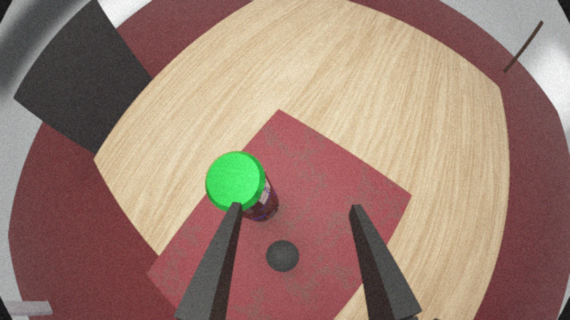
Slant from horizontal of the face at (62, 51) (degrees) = 90 degrees
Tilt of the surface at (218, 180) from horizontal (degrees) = 0 degrees
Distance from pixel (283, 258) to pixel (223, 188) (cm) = 12.0 cm
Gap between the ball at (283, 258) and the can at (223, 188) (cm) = 3.2 cm
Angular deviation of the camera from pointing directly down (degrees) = 21 degrees
